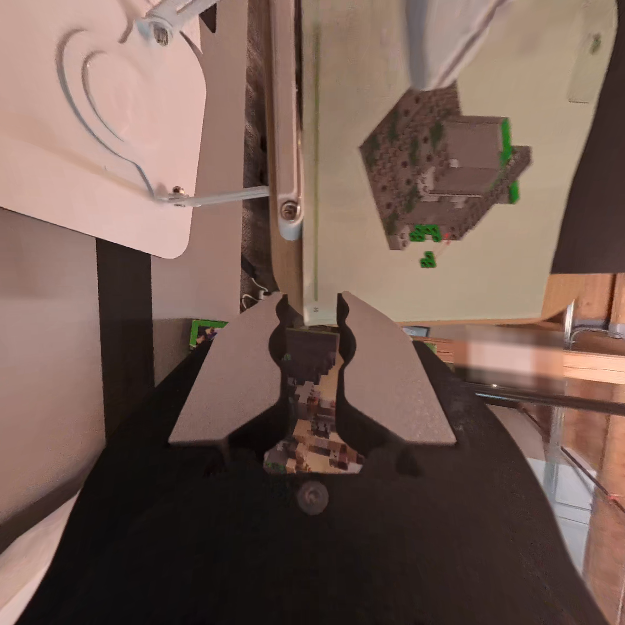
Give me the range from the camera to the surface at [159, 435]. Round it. Roughly 6 cm from the viewpoint.
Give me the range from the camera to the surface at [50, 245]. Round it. Roughly 19 cm from the viewpoint.
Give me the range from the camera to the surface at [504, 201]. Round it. Roughly 17 cm from the viewpoint.
